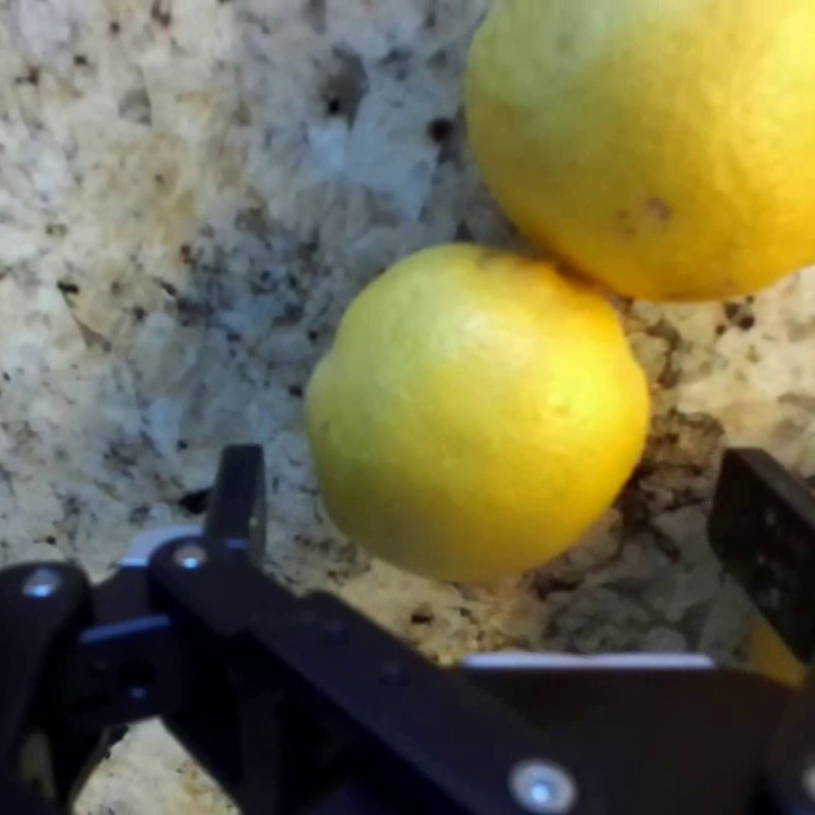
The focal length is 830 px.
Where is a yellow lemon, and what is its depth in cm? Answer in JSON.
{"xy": [475, 414], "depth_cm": 13.3}
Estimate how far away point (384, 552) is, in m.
0.157
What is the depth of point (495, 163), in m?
0.139
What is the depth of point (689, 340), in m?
0.179
